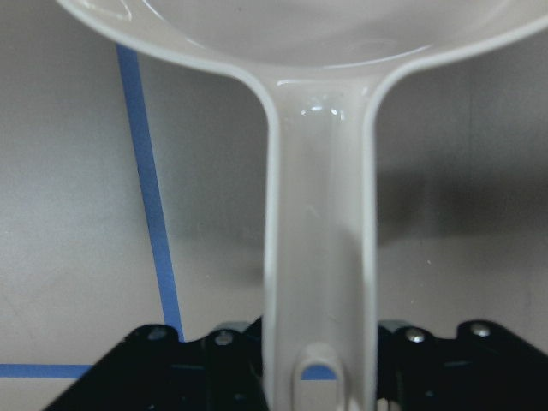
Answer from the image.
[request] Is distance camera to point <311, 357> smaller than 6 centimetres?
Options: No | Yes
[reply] No
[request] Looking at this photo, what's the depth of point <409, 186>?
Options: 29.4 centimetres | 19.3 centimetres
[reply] 19.3 centimetres
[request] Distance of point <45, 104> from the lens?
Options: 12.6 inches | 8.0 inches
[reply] 8.0 inches
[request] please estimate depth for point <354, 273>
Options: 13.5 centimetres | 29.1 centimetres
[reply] 13.5 centimetres
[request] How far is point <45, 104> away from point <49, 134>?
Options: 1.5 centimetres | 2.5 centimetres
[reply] 1.5 centimetres
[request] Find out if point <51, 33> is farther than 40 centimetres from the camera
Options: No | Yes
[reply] No
